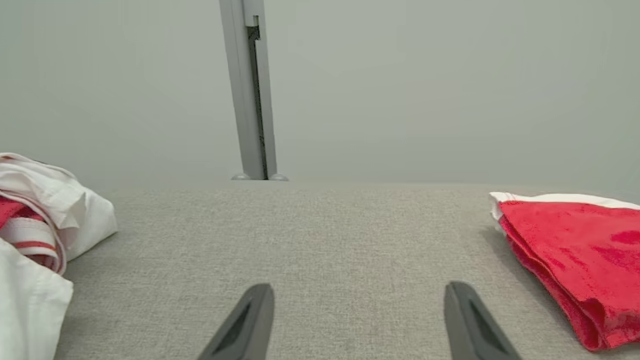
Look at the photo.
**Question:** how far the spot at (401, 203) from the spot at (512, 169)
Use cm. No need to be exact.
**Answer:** 48

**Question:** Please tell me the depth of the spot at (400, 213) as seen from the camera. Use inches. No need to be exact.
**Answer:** 15

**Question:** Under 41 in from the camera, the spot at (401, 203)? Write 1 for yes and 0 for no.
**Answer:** 1

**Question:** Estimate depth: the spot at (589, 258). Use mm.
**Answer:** 251

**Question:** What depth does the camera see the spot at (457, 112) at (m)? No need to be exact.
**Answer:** 0.77

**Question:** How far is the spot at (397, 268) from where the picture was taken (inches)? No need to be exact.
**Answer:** 12

